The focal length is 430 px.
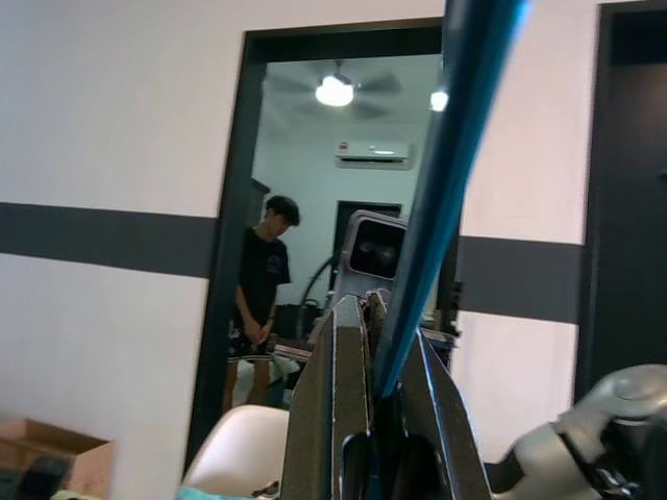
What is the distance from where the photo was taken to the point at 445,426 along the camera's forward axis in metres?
0.07

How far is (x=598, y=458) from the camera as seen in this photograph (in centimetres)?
33.3

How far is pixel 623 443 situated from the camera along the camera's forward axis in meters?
0.33

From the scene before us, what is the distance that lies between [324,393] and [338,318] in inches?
0.76

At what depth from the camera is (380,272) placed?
269mm

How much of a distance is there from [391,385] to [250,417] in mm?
908

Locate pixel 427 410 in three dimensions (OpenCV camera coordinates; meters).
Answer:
(0.014, 0.026, 0.067)

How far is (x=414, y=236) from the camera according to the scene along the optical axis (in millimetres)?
55

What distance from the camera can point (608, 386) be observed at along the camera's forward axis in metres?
0.36

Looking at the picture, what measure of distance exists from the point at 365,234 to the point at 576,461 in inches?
10.39

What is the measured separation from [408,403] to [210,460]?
925mm

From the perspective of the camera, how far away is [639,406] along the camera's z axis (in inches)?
12.90

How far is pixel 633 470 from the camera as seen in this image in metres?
0.32

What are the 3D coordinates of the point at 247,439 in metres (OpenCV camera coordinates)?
(-0.188, 0.395, 0.870)

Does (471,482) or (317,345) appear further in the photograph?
(317,345)

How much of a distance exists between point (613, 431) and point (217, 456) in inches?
29.67

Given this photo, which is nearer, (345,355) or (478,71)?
(478,71)

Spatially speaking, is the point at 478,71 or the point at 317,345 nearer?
the point at 478,71

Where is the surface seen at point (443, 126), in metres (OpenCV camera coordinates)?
(0.012, -0.014, 0.048)

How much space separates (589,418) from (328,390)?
0.37m

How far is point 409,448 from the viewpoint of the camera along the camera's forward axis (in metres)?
0.06
